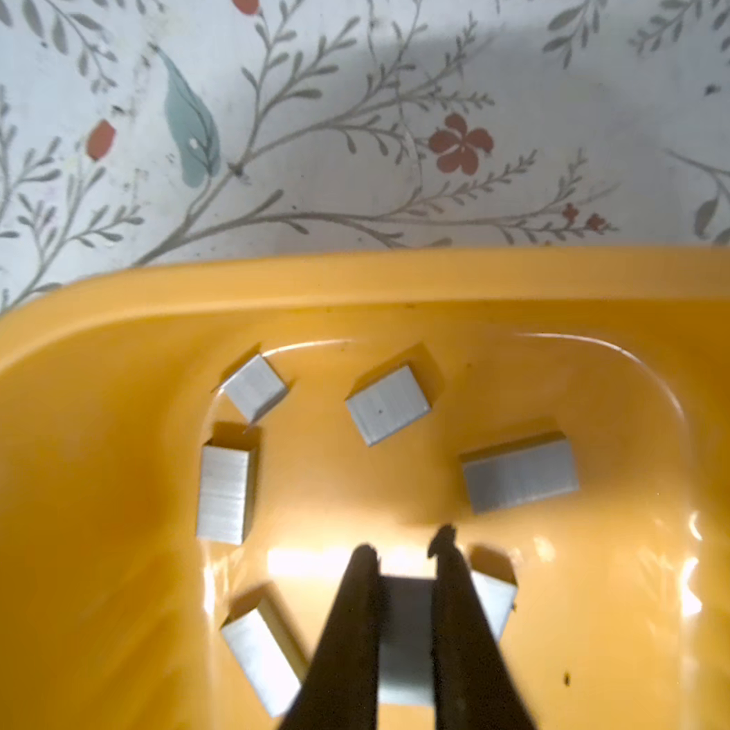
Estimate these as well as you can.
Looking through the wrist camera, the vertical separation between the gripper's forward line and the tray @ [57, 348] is 53 millimetres up.
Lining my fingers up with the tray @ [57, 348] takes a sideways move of 48 millimetres to the left.
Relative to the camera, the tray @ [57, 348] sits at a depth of 65 millimetres.
